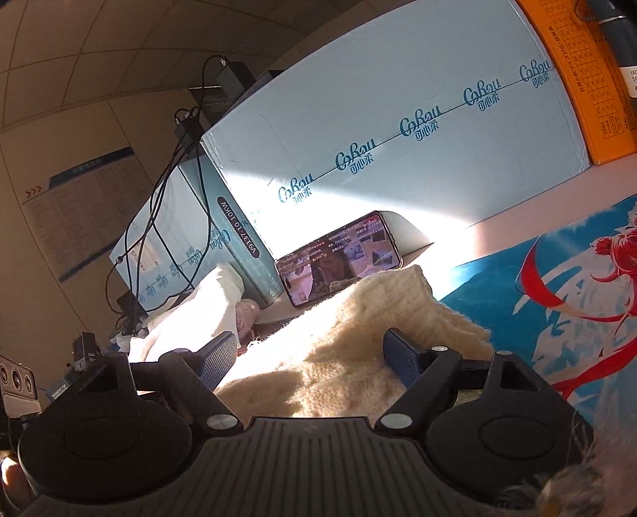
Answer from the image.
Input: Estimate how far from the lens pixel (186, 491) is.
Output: 3.6cm
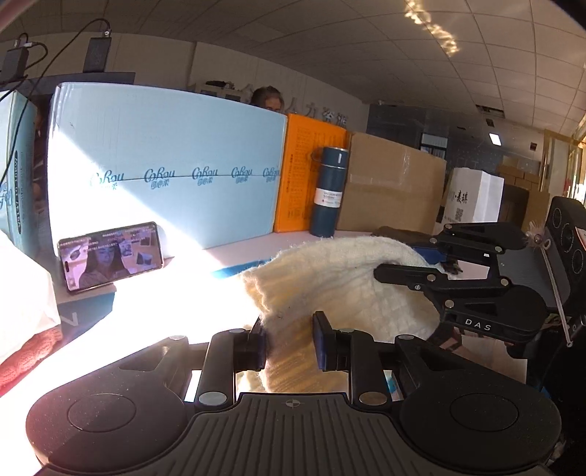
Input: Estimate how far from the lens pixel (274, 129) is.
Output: 52.9cm
